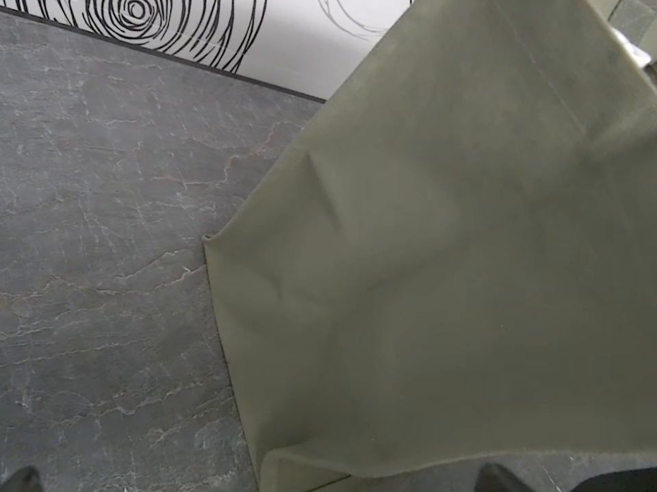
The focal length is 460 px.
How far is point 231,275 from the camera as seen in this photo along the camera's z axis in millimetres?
361

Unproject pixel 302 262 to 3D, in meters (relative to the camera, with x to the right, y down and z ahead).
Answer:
(-0.019, 0.010, 0.302)

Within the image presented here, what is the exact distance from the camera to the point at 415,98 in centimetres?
22.7

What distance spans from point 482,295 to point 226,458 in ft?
0.678

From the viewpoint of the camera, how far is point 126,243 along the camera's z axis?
1.156ft

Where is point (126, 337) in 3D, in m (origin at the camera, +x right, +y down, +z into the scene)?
(-0.146, 0.062, 0.316)

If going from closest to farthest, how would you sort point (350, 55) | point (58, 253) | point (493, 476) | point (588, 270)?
point (493, 476) → point (588, 270) → point (58, 253) → point (350, 55)

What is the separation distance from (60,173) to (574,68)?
1.156 feet

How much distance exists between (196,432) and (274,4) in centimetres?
46.3

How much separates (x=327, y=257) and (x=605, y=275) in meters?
0.144

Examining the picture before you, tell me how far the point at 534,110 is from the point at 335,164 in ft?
0.352

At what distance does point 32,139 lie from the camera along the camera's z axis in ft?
1.143

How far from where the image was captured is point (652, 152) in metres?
0.172

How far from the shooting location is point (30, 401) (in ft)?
0.861

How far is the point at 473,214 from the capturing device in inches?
8.78

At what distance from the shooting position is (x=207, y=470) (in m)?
0.307

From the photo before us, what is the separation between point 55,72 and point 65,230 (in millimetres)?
171

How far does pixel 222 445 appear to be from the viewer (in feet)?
1.052

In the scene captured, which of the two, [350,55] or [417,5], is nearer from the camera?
[417,5]

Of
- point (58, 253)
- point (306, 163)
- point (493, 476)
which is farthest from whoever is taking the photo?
point (58, 253)

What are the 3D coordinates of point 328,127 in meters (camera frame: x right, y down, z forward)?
(-0.002, -0.065, 0.268)

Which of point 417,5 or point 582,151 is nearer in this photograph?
point 582,151

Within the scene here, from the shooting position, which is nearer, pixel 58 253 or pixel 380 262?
pixel 380 262
